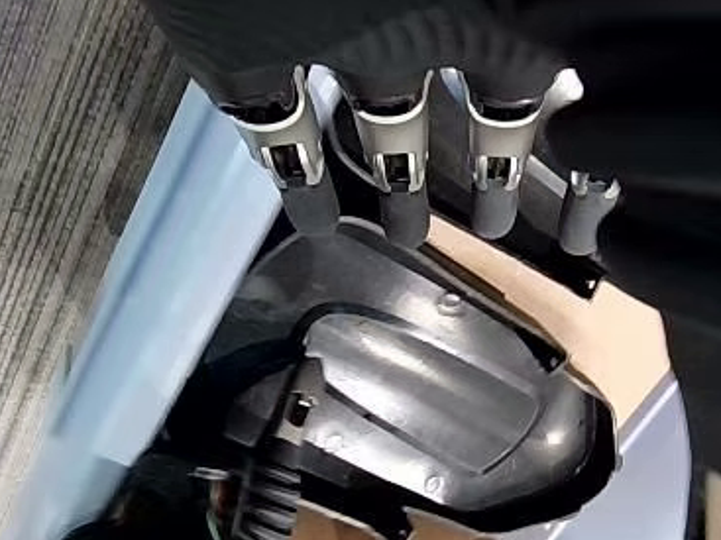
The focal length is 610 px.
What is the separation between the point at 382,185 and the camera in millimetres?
171

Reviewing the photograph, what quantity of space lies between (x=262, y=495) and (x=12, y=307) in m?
0.48

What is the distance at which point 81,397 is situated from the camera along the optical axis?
0.766 feet

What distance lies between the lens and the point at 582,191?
155 millimetres

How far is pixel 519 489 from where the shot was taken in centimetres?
39.3

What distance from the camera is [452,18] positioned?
0.257ft

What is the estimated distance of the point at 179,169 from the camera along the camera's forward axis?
0.21 metres

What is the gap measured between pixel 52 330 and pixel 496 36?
0.66m

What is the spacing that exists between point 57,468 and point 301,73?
0.18 metres

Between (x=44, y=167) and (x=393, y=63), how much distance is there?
567mm

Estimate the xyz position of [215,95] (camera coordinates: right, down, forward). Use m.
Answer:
(-0.024, -0.029, 0.115)

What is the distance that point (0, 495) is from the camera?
711 mm

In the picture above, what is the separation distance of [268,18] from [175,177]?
0.13m

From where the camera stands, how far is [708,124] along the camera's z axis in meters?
0.05

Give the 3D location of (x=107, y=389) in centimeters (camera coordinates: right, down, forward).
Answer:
(-8.9, 4.3, 22.8)

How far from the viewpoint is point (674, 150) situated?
0.177 ft

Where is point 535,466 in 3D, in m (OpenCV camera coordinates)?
(0.116, 0.130, 0.388)

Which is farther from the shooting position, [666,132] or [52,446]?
[52,446]

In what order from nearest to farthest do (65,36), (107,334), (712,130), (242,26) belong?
(712,130)
(242,26)
(107,334)
(65,36)

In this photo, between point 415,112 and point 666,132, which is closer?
point 666,132

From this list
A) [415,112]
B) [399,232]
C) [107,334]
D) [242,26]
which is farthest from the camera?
[107,334]

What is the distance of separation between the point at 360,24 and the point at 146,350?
16.9cm

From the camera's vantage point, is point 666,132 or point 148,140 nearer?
point 666,132
